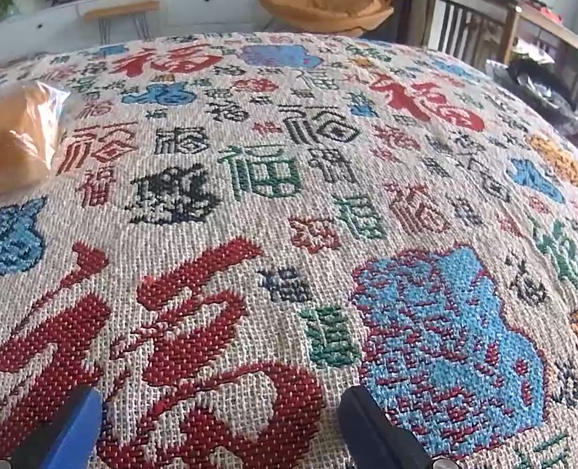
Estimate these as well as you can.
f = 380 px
Input: Quick one: depth of the point at (x=16, y=325), in centimetres? Number only.
Output: 11.7
Input: Estimate the camera's range to the point at (x=202, y=285). Measure in centimetres. Number only.
Output: 14.5
Input: Tell me which of the point at (x=361, y=302) and the point at (x=197, y=423) sits nearer to the lens.
Output: point at (x=197, y=423)
Input: How far back from the lens is the point at (x=181, y=15), in centimetres? Number only.
Output: 217.2
Input: Which lies at the greater depth: the point at (x=94, y=220) or the point at (x=491, y=346)?
Output: point at (x=94, y=220)
Input: What's the distance between the point at (x=361, y=302) and the point at (x=491, y=346), in centimetres? Number only.
Output: 6.2
